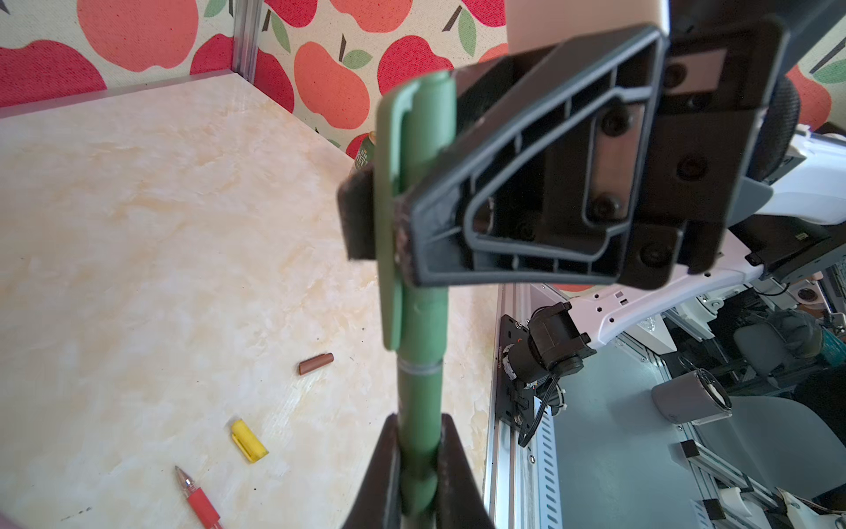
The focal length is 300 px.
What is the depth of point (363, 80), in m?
0.63
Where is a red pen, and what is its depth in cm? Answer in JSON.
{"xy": [198, 502], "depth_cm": 24.0}
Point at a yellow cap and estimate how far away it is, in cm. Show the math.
Position in the image: (254, 450)
Endpoints: (232, 424), (260, 458)
Apparent size = sqrt((260 - 232)^2 + (458 - 424)^2) = 44 px
Real size ≈ 4.0 cm
Depth = focal length * real size / apparent size = 300 * 4.0 / 44 = 27.3 cm
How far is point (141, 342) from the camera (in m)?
0.29
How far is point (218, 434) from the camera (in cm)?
27.7
